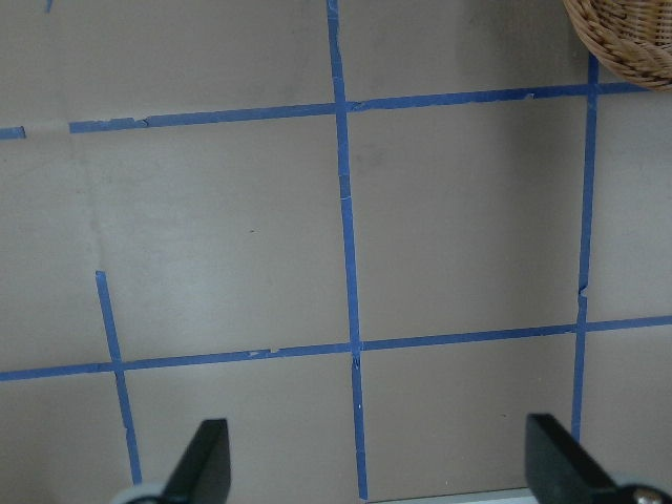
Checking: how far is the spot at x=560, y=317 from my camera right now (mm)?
511
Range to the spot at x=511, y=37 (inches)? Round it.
17
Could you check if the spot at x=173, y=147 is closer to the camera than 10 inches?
No
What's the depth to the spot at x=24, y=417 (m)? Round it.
0.51
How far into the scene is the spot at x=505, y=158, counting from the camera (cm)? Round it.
47
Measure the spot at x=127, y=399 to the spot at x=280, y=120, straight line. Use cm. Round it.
33
